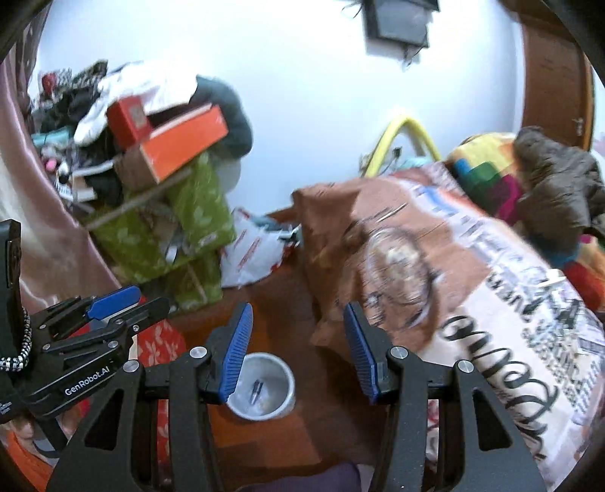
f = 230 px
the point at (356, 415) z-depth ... 55.5 cm
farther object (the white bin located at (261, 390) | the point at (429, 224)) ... the white bin located at (261, 390)
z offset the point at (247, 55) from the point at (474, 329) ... 45.2 cm
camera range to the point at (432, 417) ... 23.1 cm
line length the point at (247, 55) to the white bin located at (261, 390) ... 125.9 cm
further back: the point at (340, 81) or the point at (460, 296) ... the point at (340, 81)
